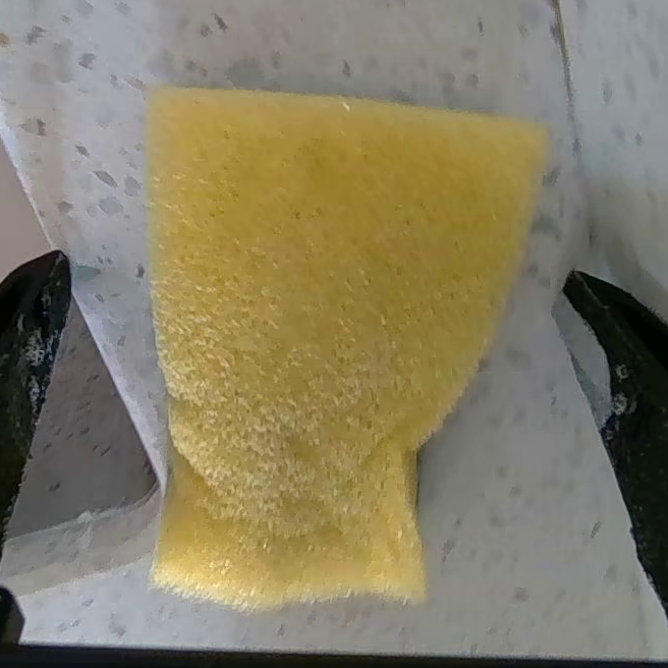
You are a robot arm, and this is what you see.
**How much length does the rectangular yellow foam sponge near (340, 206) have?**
9.6 cm

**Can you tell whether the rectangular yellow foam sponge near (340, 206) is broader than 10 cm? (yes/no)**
no

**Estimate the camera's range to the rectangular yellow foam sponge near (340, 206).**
11.3 cm

